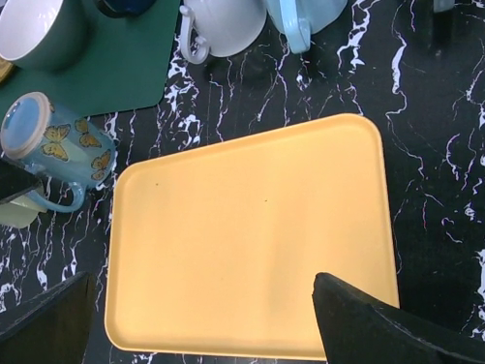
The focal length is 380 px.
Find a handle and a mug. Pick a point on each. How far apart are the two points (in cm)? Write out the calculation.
Handle: at (199, 54), depth ≈ 44.5 cm
Mug: at (227, 24), depth ≈ 41.3 cm
Gap across the image ≈ 3.6 cm
Depth gap = 44.5 - 41.3 = 3.2 cm
Total distance = √(gap across the image² + depth gap²) = √(3.6² + 3.2²) = 4.8 cm
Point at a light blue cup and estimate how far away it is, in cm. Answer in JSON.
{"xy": [58, 145], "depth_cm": 42.9}
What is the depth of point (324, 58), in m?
0.388
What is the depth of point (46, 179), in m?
0.569
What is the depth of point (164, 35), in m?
0.510
